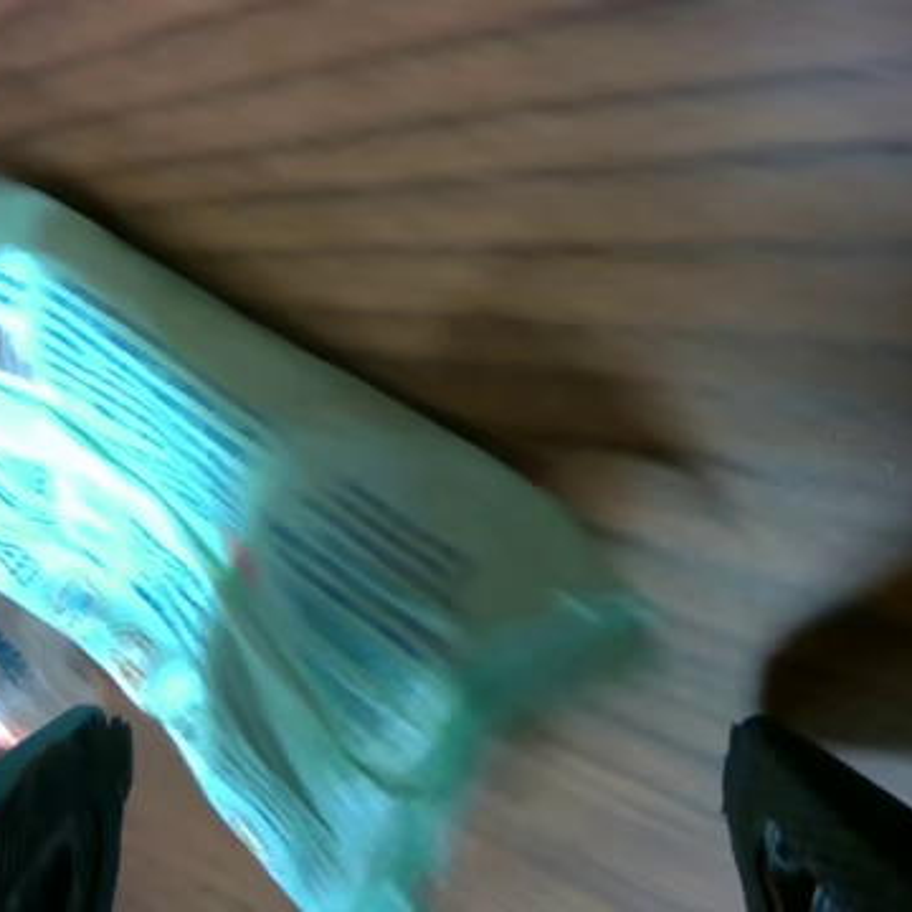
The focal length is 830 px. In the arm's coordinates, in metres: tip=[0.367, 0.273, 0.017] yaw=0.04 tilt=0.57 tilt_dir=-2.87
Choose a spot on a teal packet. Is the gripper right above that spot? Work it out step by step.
Teal packet: at (330, 591)
Going straight down, the gripper lands at: (442, 753)
Gap right in the image ≈ -0.012 m
Gap up in the image ≈ 0.021 m
Image right, in the arm's axes = (cos(yaw), sin(yaw)) = (cos(0.04), sin(0.04)) = (0.999, 0.040)
Image up, in the arm's axes = (-sin(yaw), cos(yaw)) = (-0.040, 0.999)
Move = gap right × image right + gap up × image up = -0.012 × (0.999, 0.040) + 0.021 × (-0.040, 0.999) = (-0.013, 0.020) m
Target = tip + move = (0.367, 0.273) + (-0.013, 0.020) = (0.354, 0.293) m
Distance to move = √((-0.013)² + 0.020²) = 0.024 m
Lined up (within 0.02 m)? 0.024 ≥ 0.02, so no
